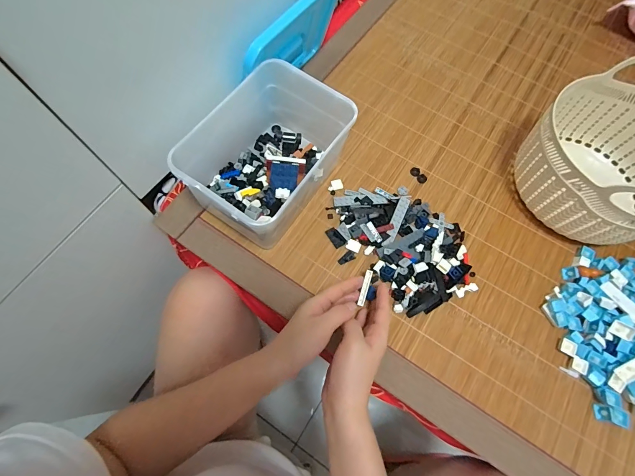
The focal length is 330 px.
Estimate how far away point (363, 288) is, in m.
0.434
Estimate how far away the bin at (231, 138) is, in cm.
45.1
